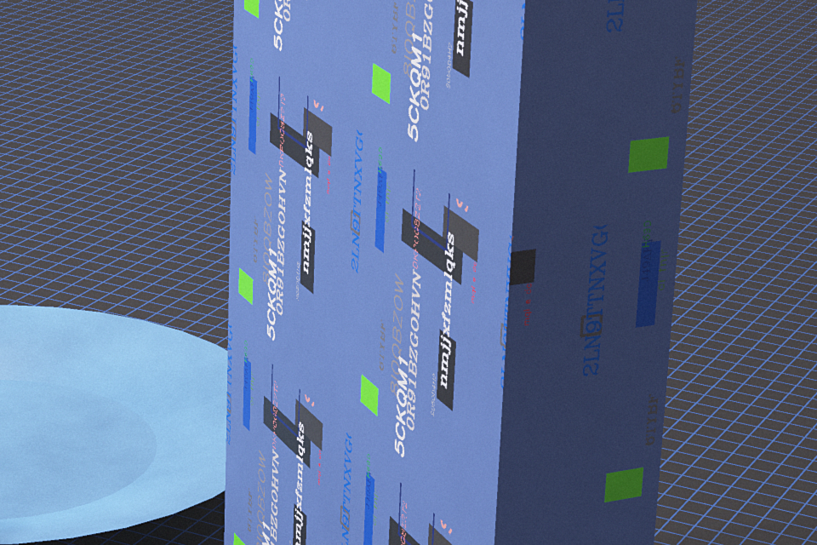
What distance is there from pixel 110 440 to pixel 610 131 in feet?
1.343

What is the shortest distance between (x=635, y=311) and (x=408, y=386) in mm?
82

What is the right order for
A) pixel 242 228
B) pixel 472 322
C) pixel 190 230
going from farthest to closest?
pixel 190 230
pixel 242 228
pixel 472 322

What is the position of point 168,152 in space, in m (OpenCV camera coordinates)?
(-0.130, -0.065, 1.456)

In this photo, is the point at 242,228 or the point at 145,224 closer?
the point at 242,228

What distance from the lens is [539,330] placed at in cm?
74.6

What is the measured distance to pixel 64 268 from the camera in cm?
128.2

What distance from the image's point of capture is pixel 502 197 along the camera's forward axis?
2.407 ft

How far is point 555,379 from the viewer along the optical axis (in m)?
0.754

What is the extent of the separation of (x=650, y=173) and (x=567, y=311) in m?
0.045

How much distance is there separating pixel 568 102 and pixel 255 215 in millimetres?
200

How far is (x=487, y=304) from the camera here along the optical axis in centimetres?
75.0

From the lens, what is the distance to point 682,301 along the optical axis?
1.275 metres

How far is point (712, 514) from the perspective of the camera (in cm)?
105.5

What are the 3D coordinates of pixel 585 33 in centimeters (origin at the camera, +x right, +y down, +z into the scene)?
(4.7, -6.4, 72.0)

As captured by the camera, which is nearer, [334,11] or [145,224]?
[334,11]

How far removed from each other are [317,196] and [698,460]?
31.0 cm

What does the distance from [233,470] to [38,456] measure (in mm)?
151

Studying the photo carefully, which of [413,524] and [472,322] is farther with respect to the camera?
[413,524]

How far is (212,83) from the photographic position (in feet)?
5.188

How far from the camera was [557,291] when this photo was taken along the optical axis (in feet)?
2.441

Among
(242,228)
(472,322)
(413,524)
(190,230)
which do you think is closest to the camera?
(472,322)

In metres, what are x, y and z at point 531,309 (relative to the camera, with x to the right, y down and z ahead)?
(0.034, 0.010, 0.742)
